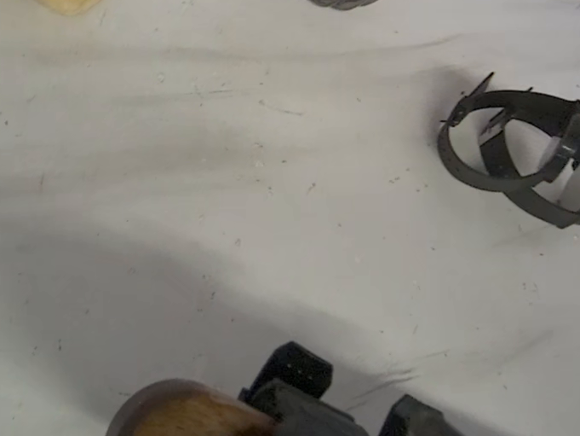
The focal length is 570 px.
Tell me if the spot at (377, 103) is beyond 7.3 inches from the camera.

yes

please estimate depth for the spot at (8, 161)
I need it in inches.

around 9.8 inches

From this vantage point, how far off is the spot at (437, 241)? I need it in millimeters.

around 365 millimeters

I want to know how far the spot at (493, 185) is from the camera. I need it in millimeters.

around 379 millimeters

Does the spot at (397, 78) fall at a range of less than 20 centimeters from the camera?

no

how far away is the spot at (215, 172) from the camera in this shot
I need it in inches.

around 12.0 inches

